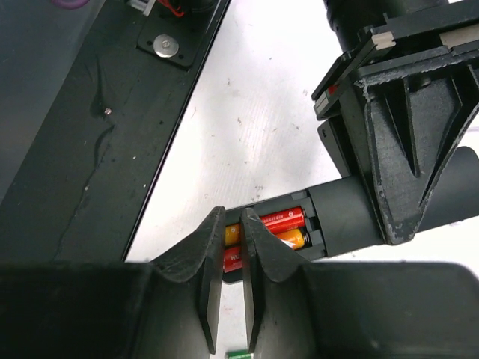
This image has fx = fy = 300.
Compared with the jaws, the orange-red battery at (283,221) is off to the right.
